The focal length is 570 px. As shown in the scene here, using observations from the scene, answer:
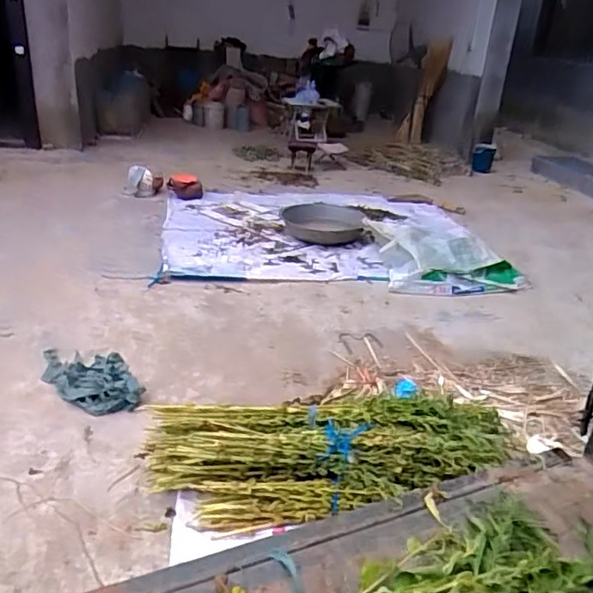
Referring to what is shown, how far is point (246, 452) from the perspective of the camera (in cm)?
167.2

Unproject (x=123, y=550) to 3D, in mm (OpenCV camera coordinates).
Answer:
(-474, 695, 1558)

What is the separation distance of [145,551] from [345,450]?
0.621m

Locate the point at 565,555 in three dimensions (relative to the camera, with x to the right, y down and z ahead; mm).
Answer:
(473, 455, 1000)

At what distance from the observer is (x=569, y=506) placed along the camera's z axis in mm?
1116

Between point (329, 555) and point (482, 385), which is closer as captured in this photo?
point (329, 555)

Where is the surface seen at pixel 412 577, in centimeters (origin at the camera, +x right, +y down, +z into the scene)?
(17.7, 43.0, 87.3)

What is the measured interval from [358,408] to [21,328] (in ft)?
5.627

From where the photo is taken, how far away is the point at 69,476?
176.5 centimetres

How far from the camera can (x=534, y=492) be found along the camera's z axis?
3.724 ft

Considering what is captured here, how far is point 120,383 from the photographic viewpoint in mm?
2112

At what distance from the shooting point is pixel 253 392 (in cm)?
215.8

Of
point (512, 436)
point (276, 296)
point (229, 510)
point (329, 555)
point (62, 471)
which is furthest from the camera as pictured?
point (276, 296)

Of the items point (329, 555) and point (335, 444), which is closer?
point (329, 555)

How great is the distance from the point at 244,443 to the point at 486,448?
2.569ft

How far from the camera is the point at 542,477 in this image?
1.173 meters

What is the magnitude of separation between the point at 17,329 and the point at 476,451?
6.921 feet

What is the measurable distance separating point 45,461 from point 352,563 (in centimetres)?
129.2

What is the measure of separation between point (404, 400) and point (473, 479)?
2.505 feet

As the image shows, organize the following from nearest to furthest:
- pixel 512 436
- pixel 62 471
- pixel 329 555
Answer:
1. pixel 329 555
2. pixel 62 471
3. pixel 512 436

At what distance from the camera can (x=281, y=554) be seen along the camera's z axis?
917 mm

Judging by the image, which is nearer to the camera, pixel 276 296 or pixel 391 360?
pixel 391 360

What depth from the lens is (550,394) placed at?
233.9 cm
